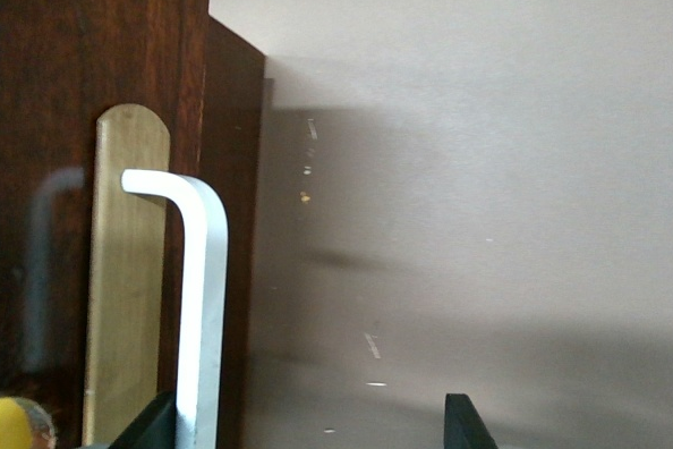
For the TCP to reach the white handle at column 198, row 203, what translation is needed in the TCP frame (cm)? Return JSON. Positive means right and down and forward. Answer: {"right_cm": -3.5, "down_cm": -7.5, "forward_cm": -2.1}
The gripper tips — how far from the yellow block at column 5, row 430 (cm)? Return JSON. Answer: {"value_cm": 9.6}
